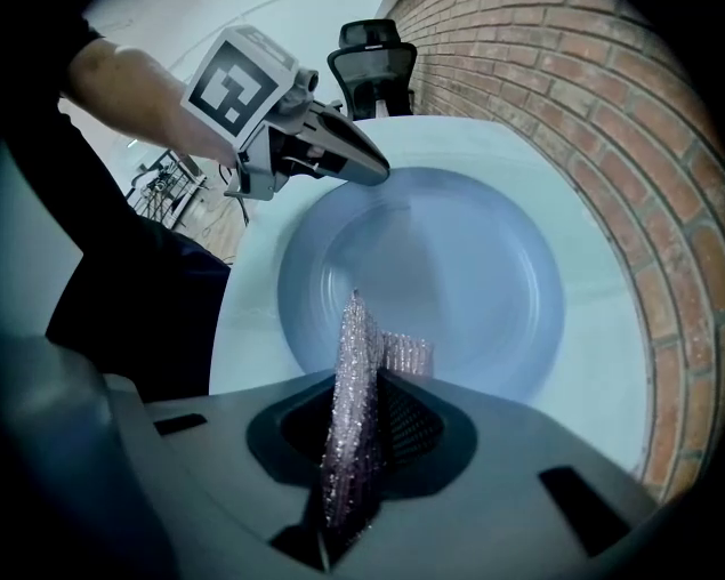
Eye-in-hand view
Query: Point to the plate.
Result: column 467, row 259
Query: How far away does the spot at column 291, row 185 sit from the point where this was shot? No need to be exact. Reply in plain English.
Result: About 0.24 meters.
Query: Say the depth of the spot at column 377, row 163. No need to be exact. Reply in plain English.
Result: About 0.15 meters.
Query: What's farther from the viewpoint: the spot at column 466, row 154 or the scrubber? Reply in plain English.
Result: I'd go with the spot at column 466, row 154.
